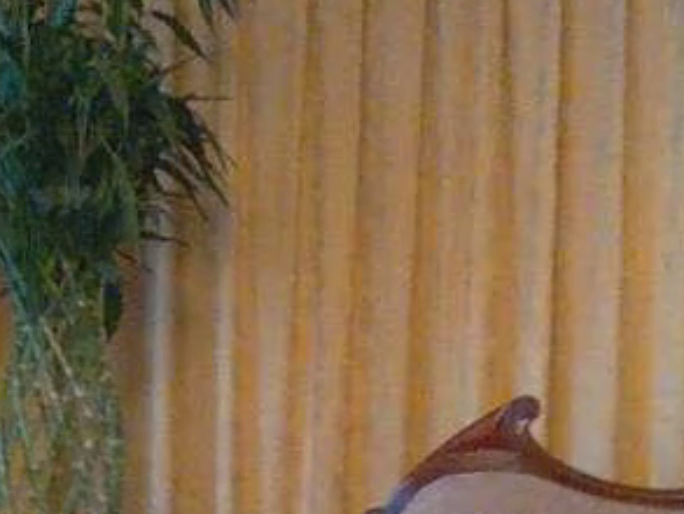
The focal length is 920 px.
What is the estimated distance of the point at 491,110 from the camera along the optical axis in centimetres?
249.1

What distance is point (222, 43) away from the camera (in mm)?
2644

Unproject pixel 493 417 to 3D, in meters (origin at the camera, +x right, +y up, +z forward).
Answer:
(0.321, -0.340, 1.927)

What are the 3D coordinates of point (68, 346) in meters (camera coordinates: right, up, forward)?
(-0.592, -0.196, 1.972)

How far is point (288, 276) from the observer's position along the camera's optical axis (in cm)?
256.4

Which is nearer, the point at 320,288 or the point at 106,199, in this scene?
the point at 106,199

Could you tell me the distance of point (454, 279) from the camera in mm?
2472

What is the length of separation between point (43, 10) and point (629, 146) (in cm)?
146.1

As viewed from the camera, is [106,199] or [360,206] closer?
[106,199]

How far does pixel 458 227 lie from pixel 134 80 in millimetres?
942

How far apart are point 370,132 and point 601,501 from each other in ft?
3.895

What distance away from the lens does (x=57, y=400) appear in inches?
76.67

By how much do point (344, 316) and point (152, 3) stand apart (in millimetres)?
1017

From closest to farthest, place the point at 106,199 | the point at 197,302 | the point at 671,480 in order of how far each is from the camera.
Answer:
the point at 106,199, the point at 671,480, the point at 197,302

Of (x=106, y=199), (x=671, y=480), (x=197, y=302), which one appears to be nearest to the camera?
(x=106, y=199)

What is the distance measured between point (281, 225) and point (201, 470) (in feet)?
2.383

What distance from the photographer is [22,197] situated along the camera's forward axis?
1.894 m

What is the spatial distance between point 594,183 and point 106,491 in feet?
4.740

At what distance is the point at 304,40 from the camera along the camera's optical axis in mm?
2605

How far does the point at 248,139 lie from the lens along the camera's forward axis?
261.1cm

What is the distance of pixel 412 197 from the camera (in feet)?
8.258

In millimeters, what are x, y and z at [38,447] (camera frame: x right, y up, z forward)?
(-684, -428, 2018)
